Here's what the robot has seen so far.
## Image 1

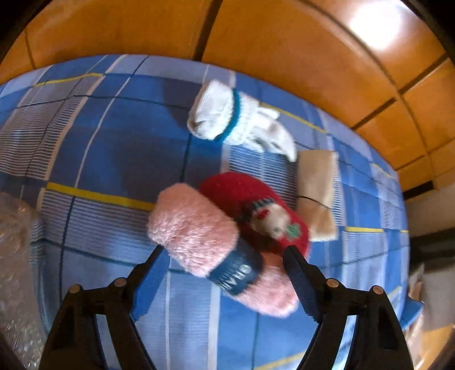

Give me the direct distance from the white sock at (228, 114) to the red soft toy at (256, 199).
approx. 0.075 meters

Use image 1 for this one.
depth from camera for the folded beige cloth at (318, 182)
approx. 0.173 meters

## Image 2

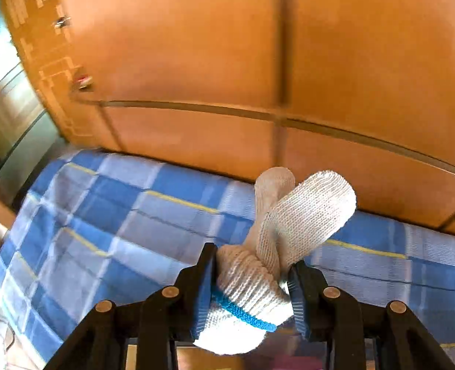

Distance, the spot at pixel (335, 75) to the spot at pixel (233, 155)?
approx. 0.228 meters

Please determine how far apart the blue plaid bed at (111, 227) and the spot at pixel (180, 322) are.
approx. 0.415 meters

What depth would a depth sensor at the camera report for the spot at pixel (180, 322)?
approx. 0.065 meters

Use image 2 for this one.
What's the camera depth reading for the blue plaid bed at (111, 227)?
approx. 0.414 meters

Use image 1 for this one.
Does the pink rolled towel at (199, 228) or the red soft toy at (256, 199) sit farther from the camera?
the red soft toy

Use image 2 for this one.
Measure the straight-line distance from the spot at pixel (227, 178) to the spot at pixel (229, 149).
approx. 0.070 meters

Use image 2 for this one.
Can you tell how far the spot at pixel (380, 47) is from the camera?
approx. 0.163 meters

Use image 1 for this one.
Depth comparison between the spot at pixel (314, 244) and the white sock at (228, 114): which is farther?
the spot at pixel (314, 244)

